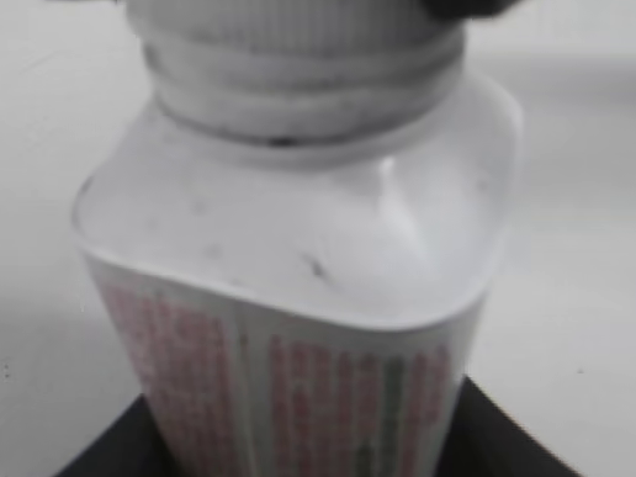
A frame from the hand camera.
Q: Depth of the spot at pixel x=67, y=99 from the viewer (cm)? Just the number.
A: 28.4
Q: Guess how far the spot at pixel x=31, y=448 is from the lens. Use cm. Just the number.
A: 16.3
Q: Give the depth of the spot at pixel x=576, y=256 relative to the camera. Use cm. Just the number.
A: 21.0
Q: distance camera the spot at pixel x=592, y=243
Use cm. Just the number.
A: 21.5
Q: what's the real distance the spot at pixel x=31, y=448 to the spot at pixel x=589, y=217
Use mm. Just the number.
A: 198
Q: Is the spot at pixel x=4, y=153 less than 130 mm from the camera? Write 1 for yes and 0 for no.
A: 0
